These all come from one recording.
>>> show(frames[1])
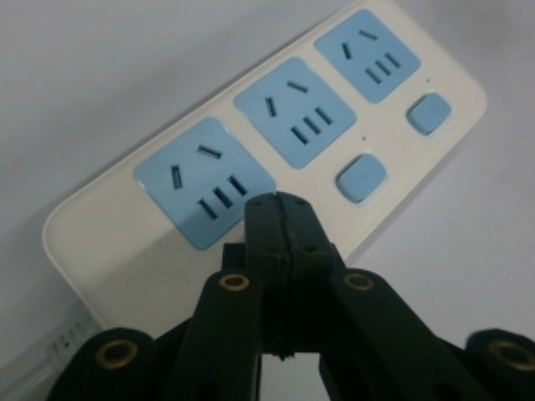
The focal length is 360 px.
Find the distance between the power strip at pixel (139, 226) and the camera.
10.7 cm
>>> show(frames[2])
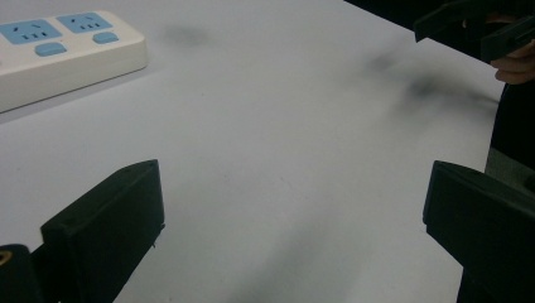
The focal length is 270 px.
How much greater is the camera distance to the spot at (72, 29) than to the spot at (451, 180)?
15.5 cm
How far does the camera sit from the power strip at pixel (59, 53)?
20.6 cm
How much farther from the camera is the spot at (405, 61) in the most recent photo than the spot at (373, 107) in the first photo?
27.5 cm
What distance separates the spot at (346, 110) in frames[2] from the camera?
29.2 cm
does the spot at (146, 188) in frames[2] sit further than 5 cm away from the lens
yes
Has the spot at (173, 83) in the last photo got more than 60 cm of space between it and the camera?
no
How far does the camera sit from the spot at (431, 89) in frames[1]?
14.8 cm
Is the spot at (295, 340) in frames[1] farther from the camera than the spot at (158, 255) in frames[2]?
no
